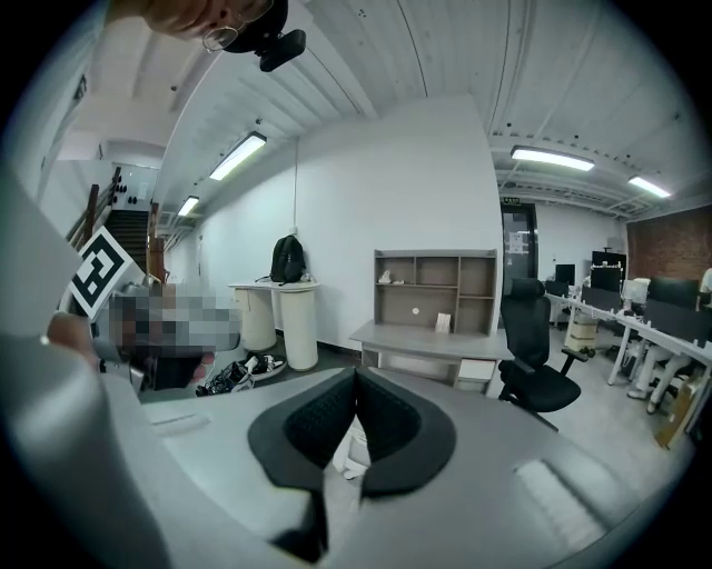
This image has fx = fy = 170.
Prompt: Which is the more faraway one, the spot at pixel <263, 182> or the desk at <428, 338>?
Response: the spot at pixel <263, 182>

Prompt: Which is more close to camera, the spot at pixel <472, 295> or the spot at pixel <427, 320>?
Response: the spot at pixel <472, 295>

Prompt: From where the camera sits, does the spot at pixel <323, 341> lie nearer than the spot at pixel <216, 257>? (yes/no)
Response: yes

